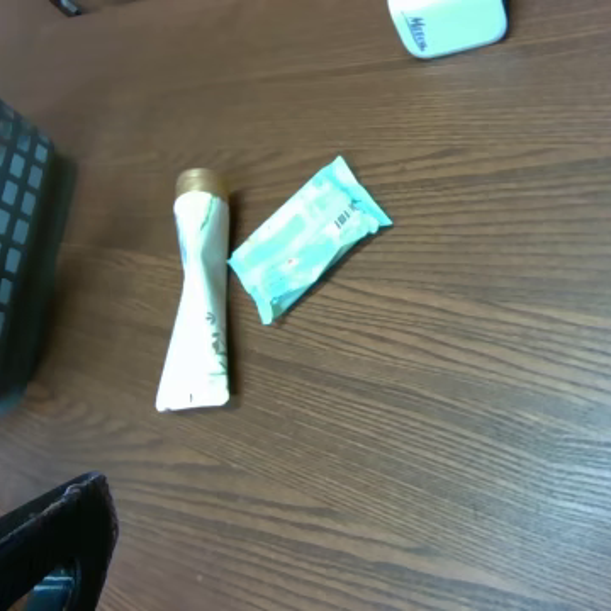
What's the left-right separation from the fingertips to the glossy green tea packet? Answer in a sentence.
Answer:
It's 3.9 centimetres left.
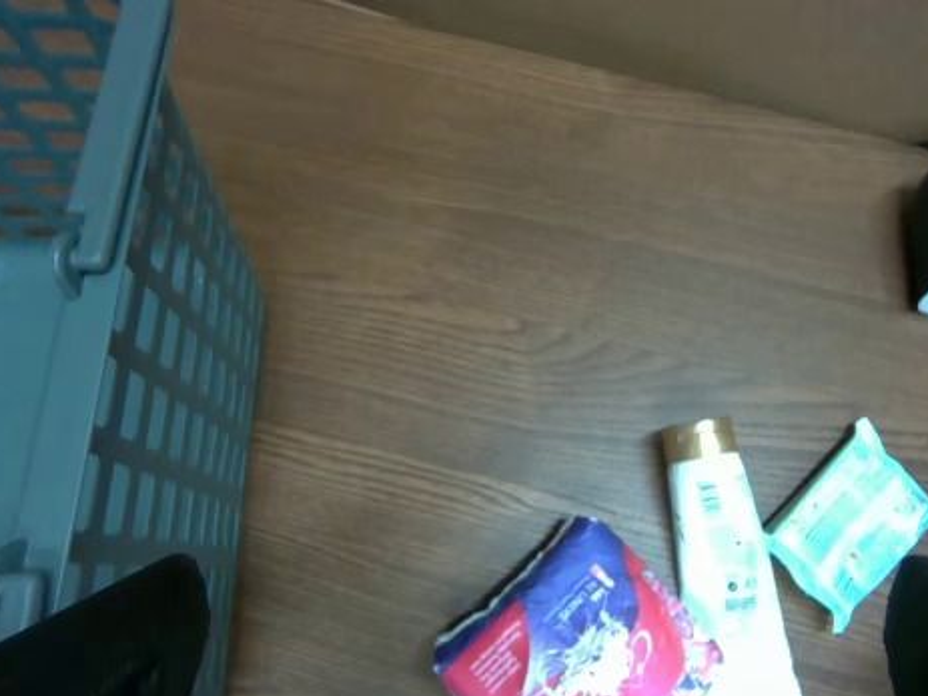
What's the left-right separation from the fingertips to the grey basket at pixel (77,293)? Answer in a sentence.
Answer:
It's 14.2 centimetres left.
